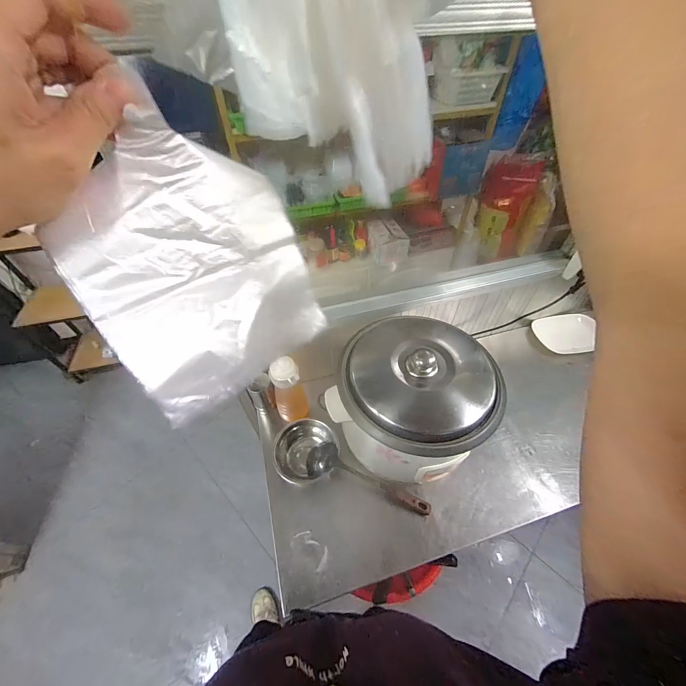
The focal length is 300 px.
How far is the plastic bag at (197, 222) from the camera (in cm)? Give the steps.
Opposite edges: (119, 62), (320, 333)
True size ≈ 24.0 cm
Size in pixels = √((320 − 119)² + (333 − 62)²) = 337 px
Distance from the camera = focal length × true size ÷ size in pixels = 300 × 24.0 ÷ 337 = 21.4 cm
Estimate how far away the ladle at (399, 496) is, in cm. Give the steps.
Opposite edges: (305, 461), (430, 504)
True size ≈ 30.7 cm
Size in pixels = √((430 − 305)² + (504 − 461)²) = 132 px
Distance from the camera = focal length × true size ÷ size in pixels = 300 × 30.7 ÷ 132 = 69.8 cm
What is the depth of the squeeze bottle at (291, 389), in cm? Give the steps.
Opposite edges: (278, 358), (297, 420)
True size ≈ 16.2 cm
Size in pixels = √((297 − 278)² + (420 − 358)²) = 65 px
Distance from the camera = focal length × true size ÷ size in pixels = 300 × 16.2 ÷ 65 = 74.8 cm
